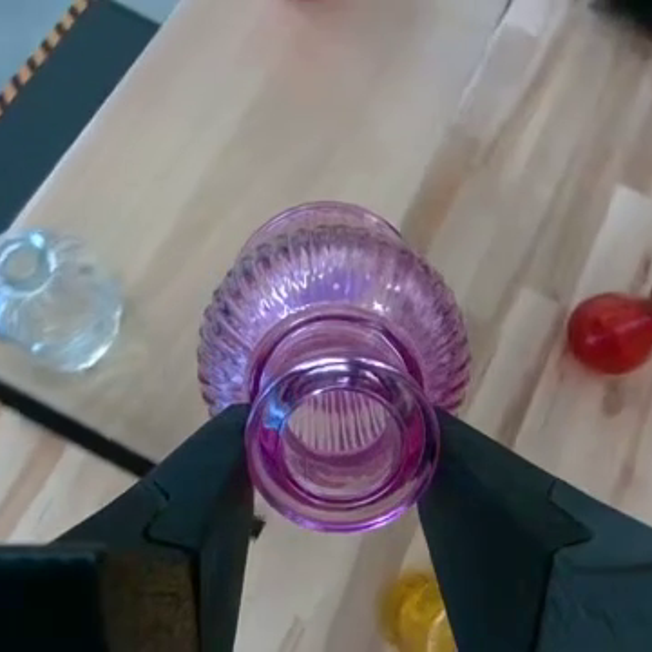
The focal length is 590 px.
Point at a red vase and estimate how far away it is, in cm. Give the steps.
Pixel: (620, 323)
Opposite edges: (630, 296), (646, 361)
Size in pixels = sqrt((646 - 630)**2 + (361 - 296)**2) = 67 px
True size ~ 5.3 cm
Depth = focal length * true size / size in pixels = 590 * 5.3 / 67 = 46.7 cm
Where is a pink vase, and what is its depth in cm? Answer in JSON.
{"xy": [334, 346], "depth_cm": 10.0}
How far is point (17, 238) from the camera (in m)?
0.256
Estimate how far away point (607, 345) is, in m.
0.462
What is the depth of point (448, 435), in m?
0.091
